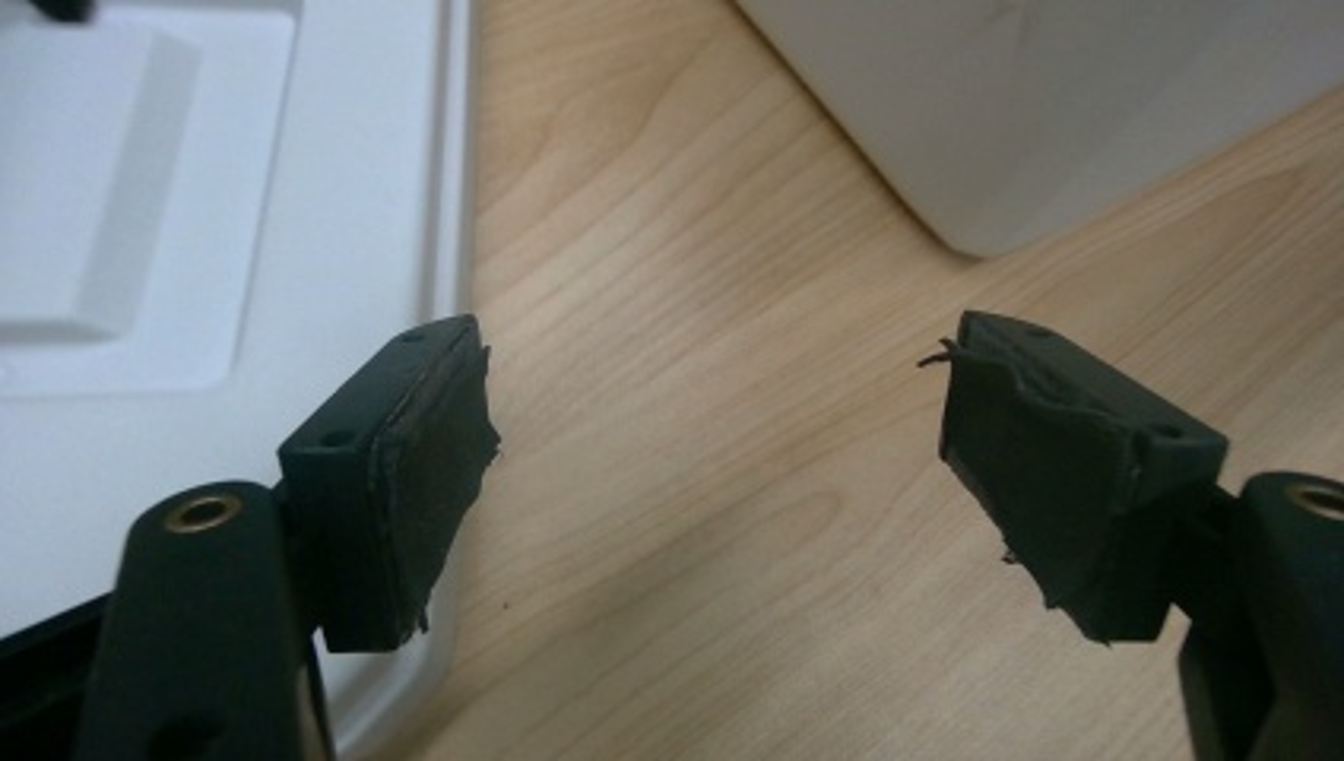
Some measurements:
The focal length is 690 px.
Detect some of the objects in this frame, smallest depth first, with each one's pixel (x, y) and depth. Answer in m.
- white plastic box: [1006, 125]; 0.146 m
- white plastic tray: [232, 204]; 0.151 m

